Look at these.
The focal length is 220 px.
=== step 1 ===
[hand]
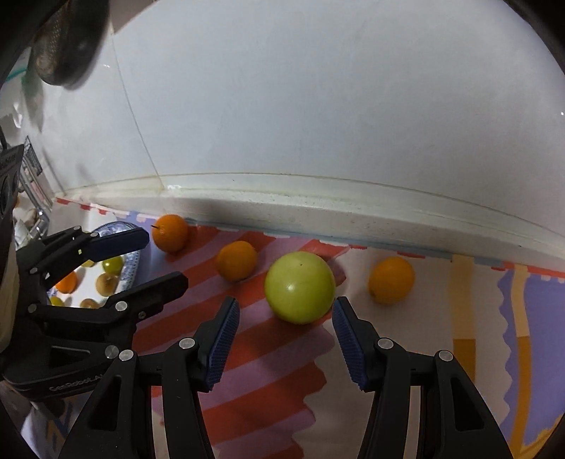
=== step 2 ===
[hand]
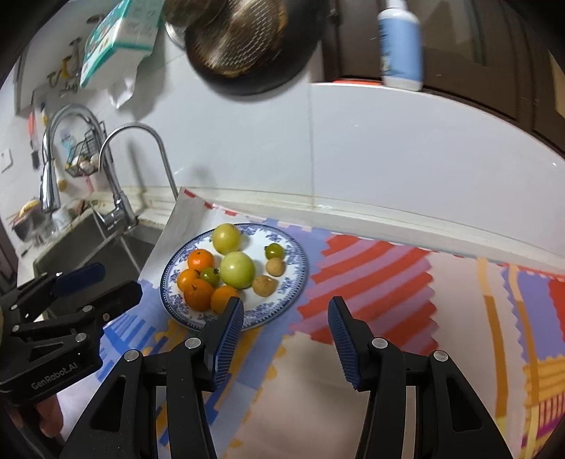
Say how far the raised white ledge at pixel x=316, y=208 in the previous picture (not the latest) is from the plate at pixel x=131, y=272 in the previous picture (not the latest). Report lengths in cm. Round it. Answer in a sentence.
The actual distance between the raised white ledge at pixel x=316, y=208 in the previous picture (not the latest) and the plate at pixel x=131, y=272 in the previous picture (not the latest) is close to 20 centimetres.
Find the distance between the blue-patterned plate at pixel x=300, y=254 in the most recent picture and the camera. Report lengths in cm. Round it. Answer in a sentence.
The camera's distance to the blue-patterned plate at pixel x=300, y=254 in the most recent picture comes out to 32 centimetres.
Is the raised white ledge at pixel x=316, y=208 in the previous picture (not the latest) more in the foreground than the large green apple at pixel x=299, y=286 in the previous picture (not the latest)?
no
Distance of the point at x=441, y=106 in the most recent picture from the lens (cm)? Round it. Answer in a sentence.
The range from the camera to the point at x=441, y=106 in the most recent picture is 19 centimetres.
